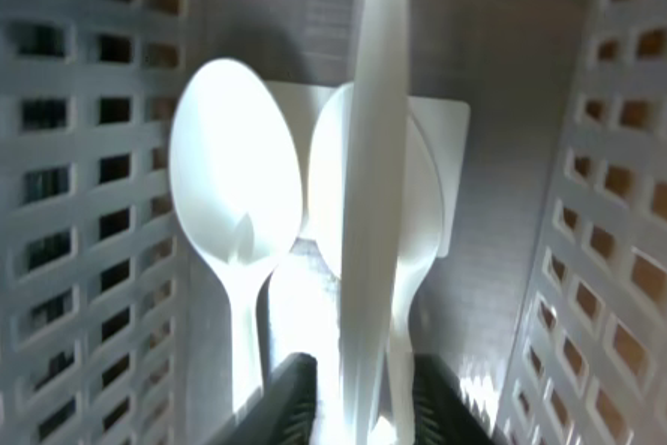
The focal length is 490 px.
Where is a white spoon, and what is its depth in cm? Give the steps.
Position in the image: (234, 164)
Opposite edges: (192, 245), (299, 223)
Size in pixels = √((299 - 192)² + (245 - 223)²) = 109 px
Real size ≈ 3.2 cm
Depth = focal length · real size / size in pixels = 490 · 3.2 / 109 = 14.4 cm
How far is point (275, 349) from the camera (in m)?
0.159
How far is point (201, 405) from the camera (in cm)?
16.8
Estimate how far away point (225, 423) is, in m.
0.167
